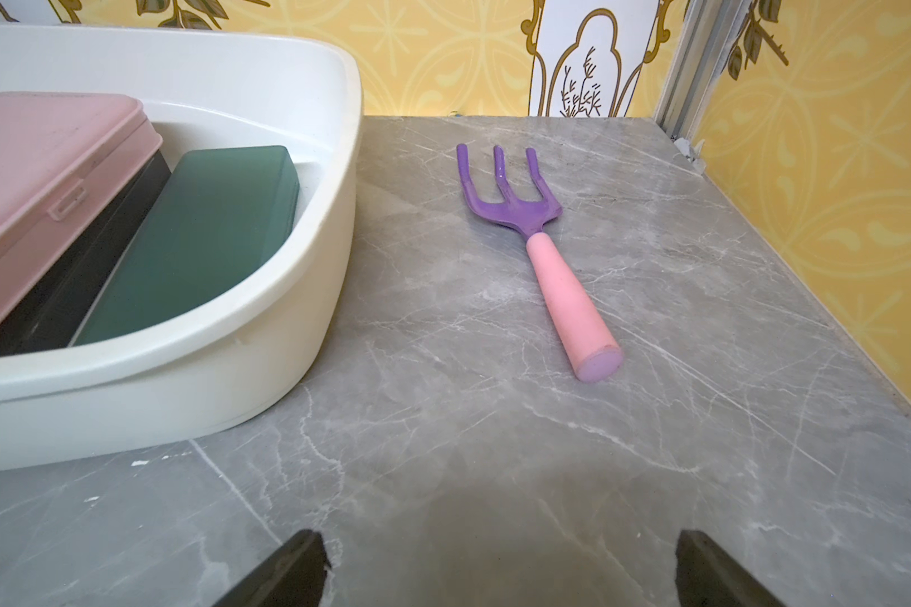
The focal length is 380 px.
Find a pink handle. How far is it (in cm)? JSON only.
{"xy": [592, 349], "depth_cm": 19.0}
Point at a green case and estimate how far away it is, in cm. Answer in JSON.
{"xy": [217, 224], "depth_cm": 21.9}
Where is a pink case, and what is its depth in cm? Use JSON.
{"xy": [45, 154], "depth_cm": 19.6}
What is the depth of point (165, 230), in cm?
21.1
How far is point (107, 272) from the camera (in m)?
0.221
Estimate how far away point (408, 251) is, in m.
0.261
